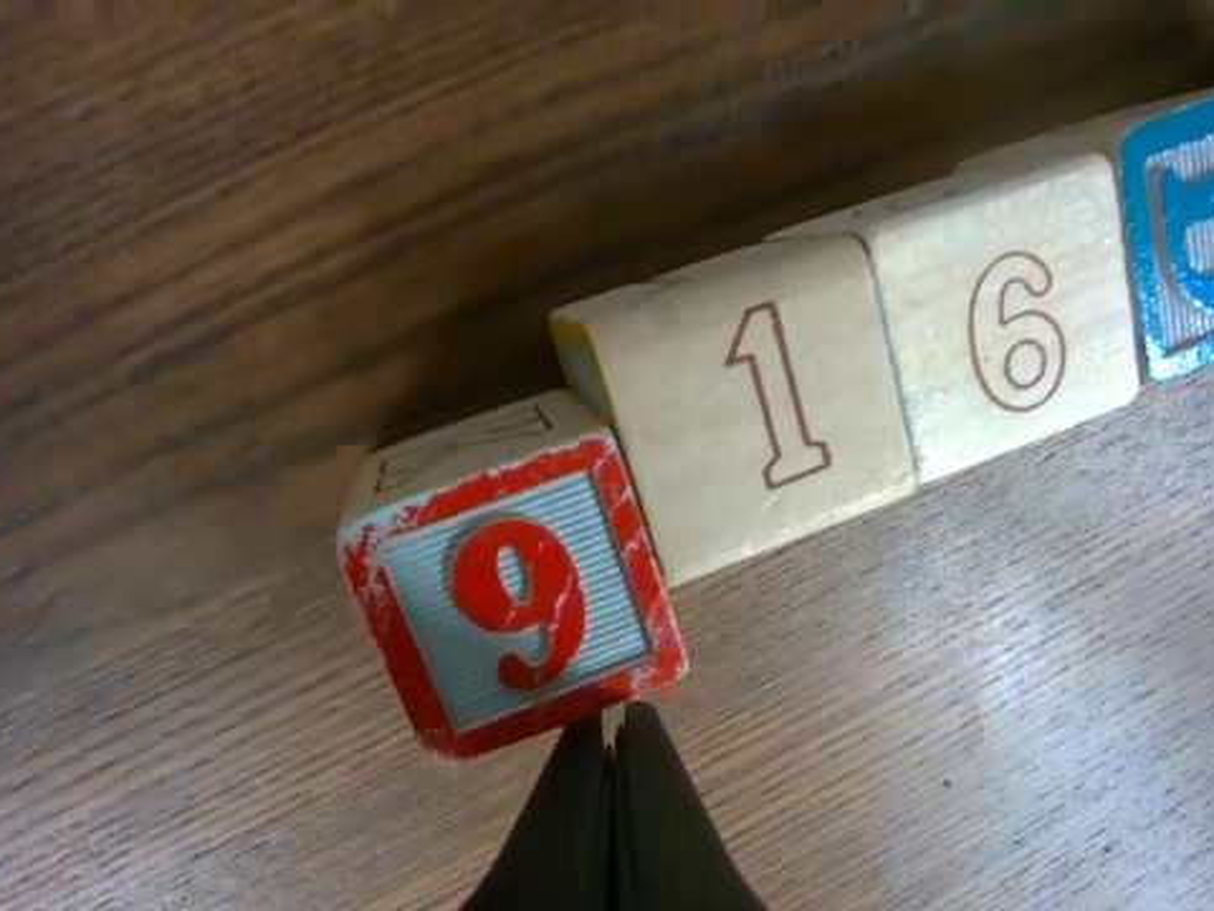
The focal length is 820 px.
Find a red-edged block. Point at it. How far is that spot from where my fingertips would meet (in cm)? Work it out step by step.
Where the fingertips would meet: at (614, 747), depth ≈ 9.5 cm
Red-edged block: at (504, 578), depth ≈ 7.8 cm
Forward = object depth - fingertip depth = 7.8 - 9.5 = -1.7 cm
Right of the fingertips ≈ -1.0 cm
Down from the fingertips ≈ -2.2 cm
Distance = √(forward² + right² + down²) = √((-1.7)² + (-1.0)² + (-2.2)²) = 3.0 cm
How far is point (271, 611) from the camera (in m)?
0.109
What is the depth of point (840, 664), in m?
0.130
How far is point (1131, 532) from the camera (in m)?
0.137
